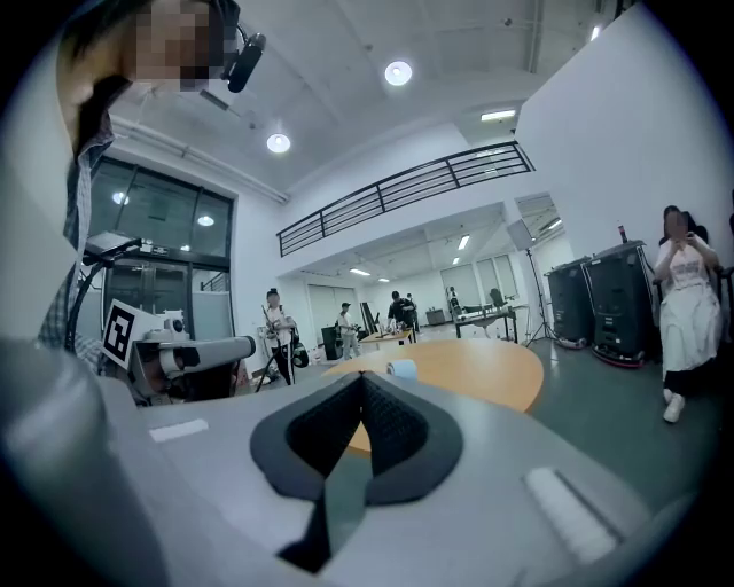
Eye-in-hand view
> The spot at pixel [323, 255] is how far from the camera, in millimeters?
Estimated at 3320 mm.
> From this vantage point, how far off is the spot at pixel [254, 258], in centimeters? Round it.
The depth is 339 cm.
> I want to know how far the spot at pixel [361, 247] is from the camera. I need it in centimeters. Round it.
314 cm, roughly.
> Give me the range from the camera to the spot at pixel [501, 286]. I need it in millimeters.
Its depth is about 4573 mm.
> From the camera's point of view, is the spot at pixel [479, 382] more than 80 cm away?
no
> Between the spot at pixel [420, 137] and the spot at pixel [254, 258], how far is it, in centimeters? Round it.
roughly 430 cm
